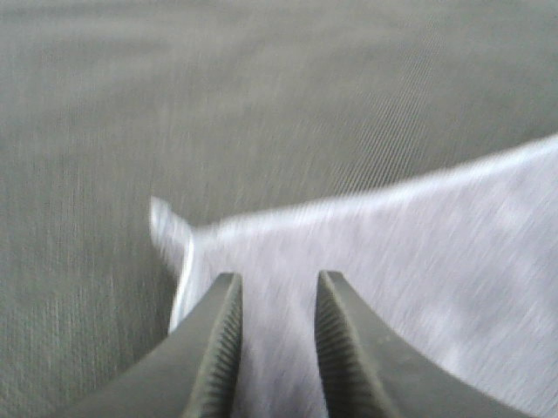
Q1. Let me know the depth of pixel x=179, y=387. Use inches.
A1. 2.6 in

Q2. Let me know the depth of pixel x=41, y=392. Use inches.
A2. 4.9 in

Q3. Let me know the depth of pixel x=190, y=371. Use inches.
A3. 2.8 in

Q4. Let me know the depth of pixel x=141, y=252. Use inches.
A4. 6.4 in

